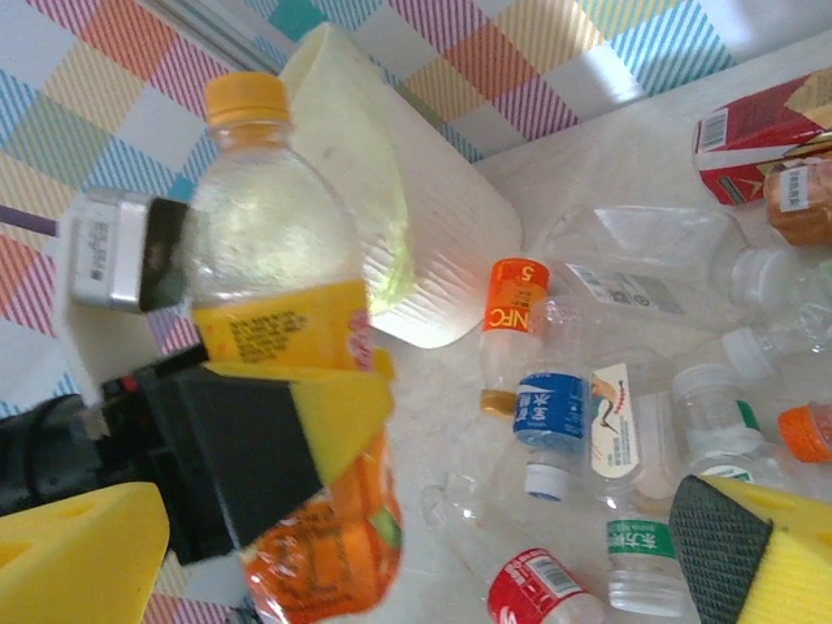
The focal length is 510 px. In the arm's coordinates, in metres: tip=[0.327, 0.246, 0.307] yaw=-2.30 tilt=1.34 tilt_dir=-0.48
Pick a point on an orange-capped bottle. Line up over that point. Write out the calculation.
Orange-capped bottle: at (274, 248)
Spot straight below the gripper: below the image
Gap right in the image ≈ -0.047 m
Gap up in the image ≈ 0.101 m
Image right, in the arm's axes = (cos(yaw), sin(yaw)) = (cos(-2.30), sin(-2.30)) = (-0.666, -0.746)
Image up, in the arm's axes = (-sin(yaw), cos(yaw)) = (0.746, -0.666)
Move = gap right · image right + gap up · image up = -0.047 · (-0.666, -0.746) + 0.101 · (0.746, -0.666) = (0.107, -0.032) m
Target = tip + move = (0.327, 0.246) + (0.107, -0.032) = (0.434, 0.214) m
Distance to move = √(0.107² + (-0.032)²) = 0.112 m
Lined up to begin with (within 0.02 m)? 0.112 ≥ 0.02, so no
